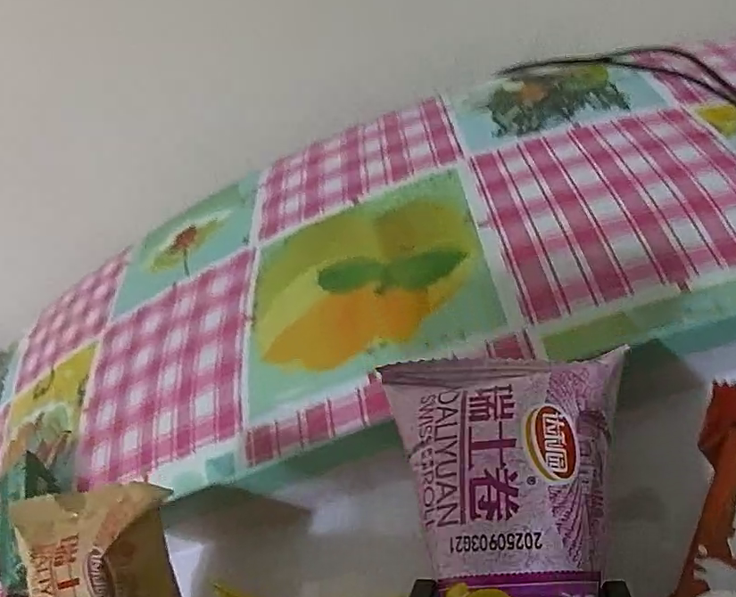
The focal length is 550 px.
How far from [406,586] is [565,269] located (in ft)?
0.43

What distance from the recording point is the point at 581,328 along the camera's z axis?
185mm

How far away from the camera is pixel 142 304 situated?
0.33 meters

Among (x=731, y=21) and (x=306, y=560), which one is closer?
(x=306, y=560)

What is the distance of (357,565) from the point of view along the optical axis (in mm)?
160

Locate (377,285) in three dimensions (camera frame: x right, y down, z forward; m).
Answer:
(0.004, -0.006, 0.242)

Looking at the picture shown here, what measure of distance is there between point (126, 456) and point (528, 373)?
215 mm

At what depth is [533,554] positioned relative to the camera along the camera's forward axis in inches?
3.71

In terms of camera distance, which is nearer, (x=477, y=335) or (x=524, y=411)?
(x=524, y=411)

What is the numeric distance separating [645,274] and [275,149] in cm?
27.6

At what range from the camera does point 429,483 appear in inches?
4.43

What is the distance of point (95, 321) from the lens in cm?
35.7

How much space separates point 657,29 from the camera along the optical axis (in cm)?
32.2

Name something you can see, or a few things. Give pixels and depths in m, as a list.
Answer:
- purple Swiss roll packet (504, 483): 0.105 m

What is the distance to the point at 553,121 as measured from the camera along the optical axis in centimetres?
28.0

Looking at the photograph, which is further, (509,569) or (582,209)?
(582,209)

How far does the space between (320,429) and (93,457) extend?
15.1 cm

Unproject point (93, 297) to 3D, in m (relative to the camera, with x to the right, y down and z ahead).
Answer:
(-0.210, -0.015, 0.383)
